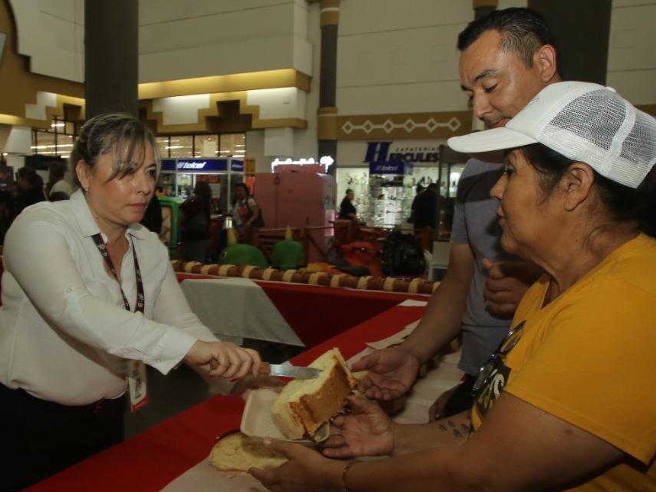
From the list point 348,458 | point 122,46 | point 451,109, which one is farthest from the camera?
point 451,109

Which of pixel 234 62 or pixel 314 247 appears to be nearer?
pixel 314 247

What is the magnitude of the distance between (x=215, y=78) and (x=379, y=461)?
58.1 ft

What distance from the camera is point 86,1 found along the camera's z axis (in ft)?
23.0

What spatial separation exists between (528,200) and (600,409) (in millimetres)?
440

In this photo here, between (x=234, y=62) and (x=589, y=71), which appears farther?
(x=234, y=62)

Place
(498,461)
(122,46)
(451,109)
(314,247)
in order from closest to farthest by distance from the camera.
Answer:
(498,461)
(122,46)
(314,247)
(451,109)

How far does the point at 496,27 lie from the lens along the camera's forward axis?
209cm

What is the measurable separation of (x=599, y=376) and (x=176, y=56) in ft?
61.4

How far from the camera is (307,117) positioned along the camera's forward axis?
1740 cm

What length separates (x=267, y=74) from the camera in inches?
668

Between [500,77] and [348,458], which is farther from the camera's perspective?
[500,77]

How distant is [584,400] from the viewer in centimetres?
93

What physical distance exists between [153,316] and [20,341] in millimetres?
465

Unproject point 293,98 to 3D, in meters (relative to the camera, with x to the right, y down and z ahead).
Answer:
(-1.04, -4.14, 16.88)

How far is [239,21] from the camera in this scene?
57.3ft

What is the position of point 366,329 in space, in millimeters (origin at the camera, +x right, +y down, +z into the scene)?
(207, 475, 3330)

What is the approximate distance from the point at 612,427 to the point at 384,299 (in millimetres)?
3474

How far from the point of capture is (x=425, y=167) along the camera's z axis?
1614 cm

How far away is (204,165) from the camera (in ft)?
59.1

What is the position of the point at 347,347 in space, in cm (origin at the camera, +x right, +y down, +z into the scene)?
(9, 50, 289)

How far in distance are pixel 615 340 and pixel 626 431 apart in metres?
0.14

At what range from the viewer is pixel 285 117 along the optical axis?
55.8 ft
